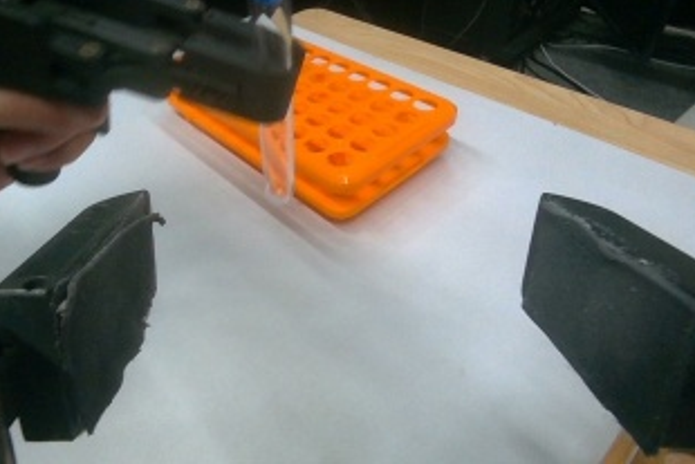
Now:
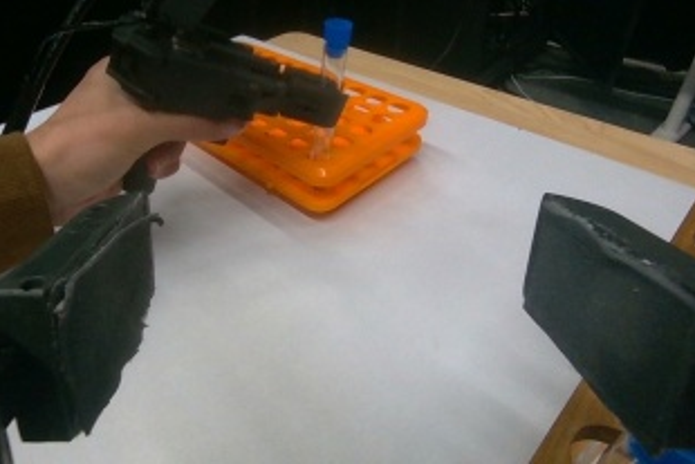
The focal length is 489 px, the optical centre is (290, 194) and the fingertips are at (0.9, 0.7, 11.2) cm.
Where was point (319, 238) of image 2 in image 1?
[340, 246]
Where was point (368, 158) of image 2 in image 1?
[393, 160]
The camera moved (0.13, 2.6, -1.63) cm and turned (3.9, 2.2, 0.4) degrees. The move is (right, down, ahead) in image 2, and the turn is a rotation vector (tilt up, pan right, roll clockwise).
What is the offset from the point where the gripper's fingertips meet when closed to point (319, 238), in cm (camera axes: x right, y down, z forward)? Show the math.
Match in image 1: (340, 246)
Lens distortion: small
With the camera's turn undone = (340, 246) rotated by (-3.9, -2.2, -0.4) degrees = (322, 279)
Disparity in y = 279 - 238 = 41 px
Pixels from centre = 279 - 194 = 85 px
Depth = (focal length * move down - pixels from centre * move ahead) / disparity = (489 * 2.6 - 85 * (-1.63)) / 41 = (1271.4 - (-138.55)) / 41 = 1409.95 / 41 = 34.4 cm
Right of the camera = (x - centre x) * depth / focal length = (319 - 290) * 34.4 / 489 = 2.0 cm
Down from the camera = (y - centre y) * depth / focal length = (238 - 194) * 34.4 / 489 = 3.1 cm
From the fingertips = (right, down, depth) - fingertips = (2.0, 3.1, 34.4) - (0.9, 0.7, 11.2) = (1.1, 2.4, 23.2) cm
If I closed now, would that point be between the fingertips? no
